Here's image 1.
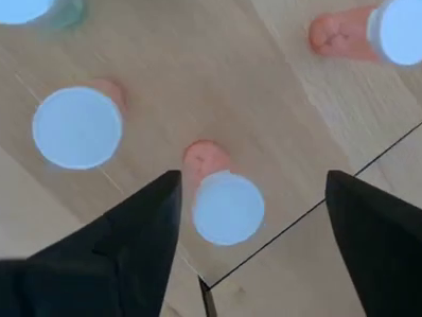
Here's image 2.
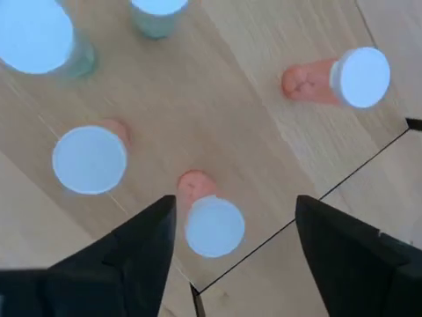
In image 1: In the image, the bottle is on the right.
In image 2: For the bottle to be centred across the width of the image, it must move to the left.
